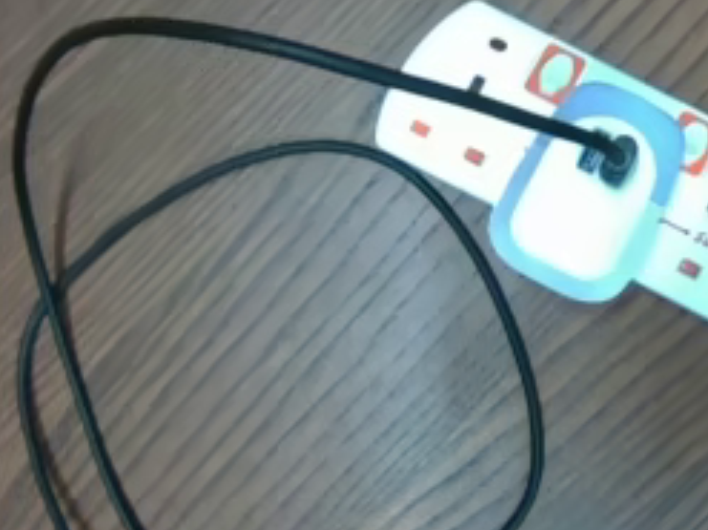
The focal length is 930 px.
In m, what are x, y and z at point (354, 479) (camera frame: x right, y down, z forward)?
(0.001, 0.085, 0.368)

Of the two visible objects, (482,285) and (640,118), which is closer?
(640,118)

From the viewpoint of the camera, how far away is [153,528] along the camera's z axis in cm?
38.5

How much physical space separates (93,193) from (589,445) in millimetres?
222

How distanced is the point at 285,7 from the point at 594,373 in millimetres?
187

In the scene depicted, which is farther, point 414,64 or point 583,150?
point 414,64

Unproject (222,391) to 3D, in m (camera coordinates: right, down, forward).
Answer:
(-0.051, 0.051, 0.379)

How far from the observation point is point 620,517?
0.346 meters

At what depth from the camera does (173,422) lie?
1.257 ft

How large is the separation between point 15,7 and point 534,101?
219mm

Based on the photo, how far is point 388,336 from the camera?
14.35 inches

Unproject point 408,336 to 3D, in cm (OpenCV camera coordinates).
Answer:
(2.2, 2.8, 36.3)

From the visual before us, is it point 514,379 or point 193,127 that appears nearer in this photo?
point 514,379

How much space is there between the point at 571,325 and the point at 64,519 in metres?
0.220

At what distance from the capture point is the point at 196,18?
1.247 feet

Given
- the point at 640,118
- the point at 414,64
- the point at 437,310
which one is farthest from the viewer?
the point at 437,310

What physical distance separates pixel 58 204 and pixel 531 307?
19.6cm

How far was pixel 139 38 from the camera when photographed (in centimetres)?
38.5

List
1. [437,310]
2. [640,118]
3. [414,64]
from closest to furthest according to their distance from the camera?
[640,118]
[414,64]
[437,310]

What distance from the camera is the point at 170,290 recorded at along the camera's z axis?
1.256 ft

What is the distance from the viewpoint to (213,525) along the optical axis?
380 millimetres

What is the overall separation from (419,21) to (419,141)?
0.184 feet

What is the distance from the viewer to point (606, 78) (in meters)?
0.327
